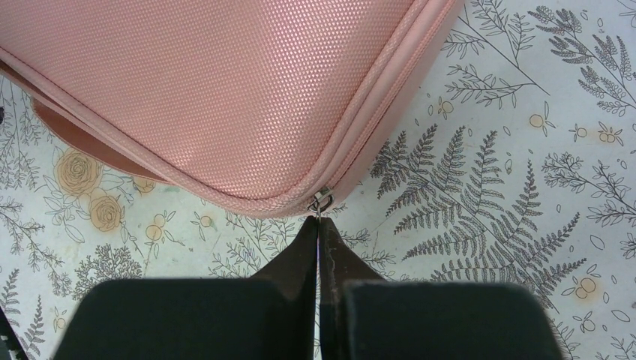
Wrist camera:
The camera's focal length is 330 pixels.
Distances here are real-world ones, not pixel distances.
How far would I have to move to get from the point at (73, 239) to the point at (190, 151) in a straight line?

about 193 millimetres

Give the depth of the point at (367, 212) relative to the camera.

about 217 millimetres

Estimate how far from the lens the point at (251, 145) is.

about 118 millimetres

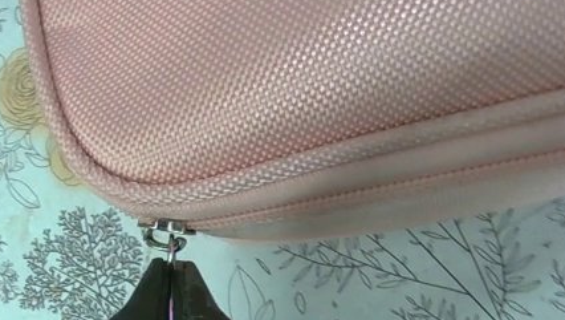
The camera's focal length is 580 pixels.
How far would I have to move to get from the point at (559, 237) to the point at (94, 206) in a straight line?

about 167 millimetres

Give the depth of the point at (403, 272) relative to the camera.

about 205 millimetres

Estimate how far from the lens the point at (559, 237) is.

about 200 millimetres

